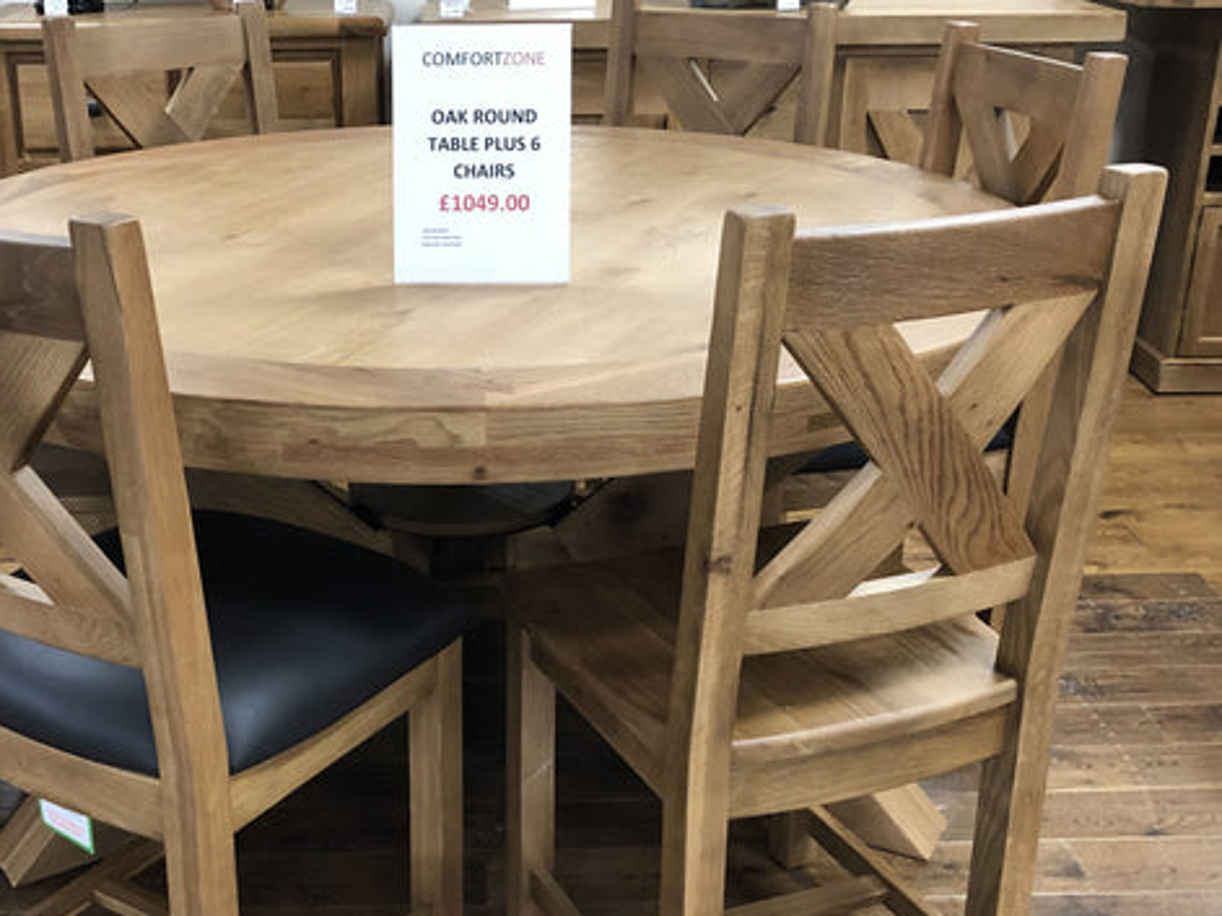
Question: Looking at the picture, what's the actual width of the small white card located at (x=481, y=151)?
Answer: around 0.20 metres

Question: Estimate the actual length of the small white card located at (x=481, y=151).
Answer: around 0.29 metres

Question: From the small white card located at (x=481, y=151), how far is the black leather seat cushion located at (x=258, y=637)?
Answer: around 0.61 metres

